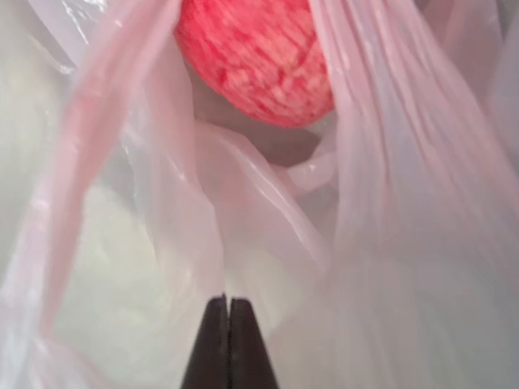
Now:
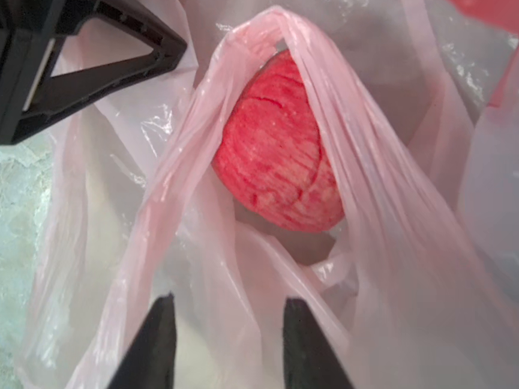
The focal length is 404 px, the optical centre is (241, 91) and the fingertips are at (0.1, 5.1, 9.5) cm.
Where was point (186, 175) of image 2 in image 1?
[132, 60]
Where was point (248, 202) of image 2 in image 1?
[214, 80]
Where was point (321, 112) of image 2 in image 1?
out of view
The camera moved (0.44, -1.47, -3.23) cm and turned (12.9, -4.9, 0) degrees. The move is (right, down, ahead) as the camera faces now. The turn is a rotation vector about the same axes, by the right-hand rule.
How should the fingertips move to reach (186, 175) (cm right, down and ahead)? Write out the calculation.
Match in image 1: (132, 60)
Lens distortion: small, but non-square pixels can throw off triangulation
Depth ≈ 15.2 cm
Right of the camera ≈ -2.0 cm
Down from the camera ≈ 2.9 cm
From the fingertips = (right, down, depth) - fingertips = (-2.0, 2.9, 15.2) - (0.1, 5.1, 9.5) = (-2.1, -2.2, 5.7) cm
Between the fingers? no
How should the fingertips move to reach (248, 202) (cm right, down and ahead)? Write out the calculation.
Match in image 1: (214, 80)
Lens distortion: small, but non-square pixels can throw off triangulation
Depth ≈ 15.4 cm
Right of the camera ≈ 0.3 cm
Down from the camera ≈ 3.9 cm
From the fingertips = (right, down, depth) - fingertips = (0.3, 3.9, 15.4) - (0.1, 5.1, 9.5) = (0.2, -1.2, 5.9) cm
Between the fingers? no
